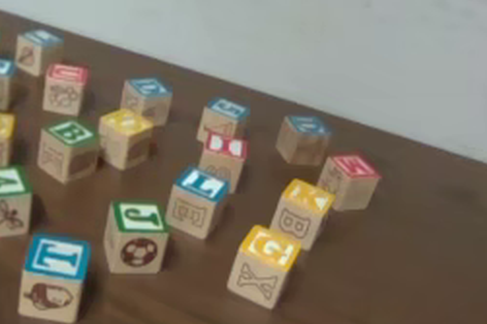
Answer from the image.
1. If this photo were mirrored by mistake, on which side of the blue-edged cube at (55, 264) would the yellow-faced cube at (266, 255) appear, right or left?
Left
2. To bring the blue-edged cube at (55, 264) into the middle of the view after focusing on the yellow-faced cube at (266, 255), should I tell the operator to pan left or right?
Left
